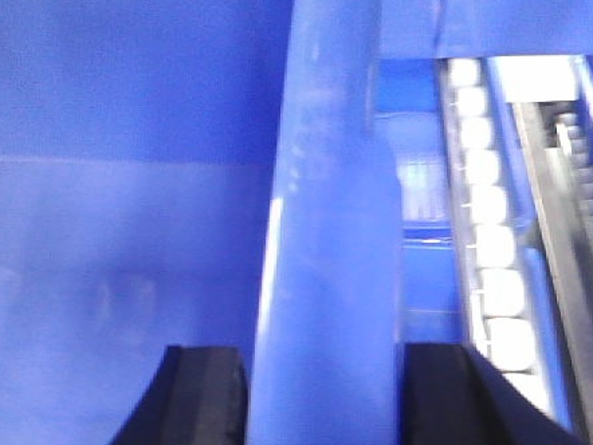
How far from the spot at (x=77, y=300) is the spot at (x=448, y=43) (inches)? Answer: 14.2
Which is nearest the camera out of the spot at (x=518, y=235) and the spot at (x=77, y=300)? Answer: spot at (x=77, y=300)
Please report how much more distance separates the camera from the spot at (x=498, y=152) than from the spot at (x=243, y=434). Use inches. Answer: 15.3
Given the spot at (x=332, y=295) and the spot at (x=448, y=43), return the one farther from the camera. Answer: spot at (x=448, y=43)
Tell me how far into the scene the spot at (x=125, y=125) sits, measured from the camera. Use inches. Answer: 11.9
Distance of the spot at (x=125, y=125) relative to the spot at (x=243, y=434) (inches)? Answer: 9.2
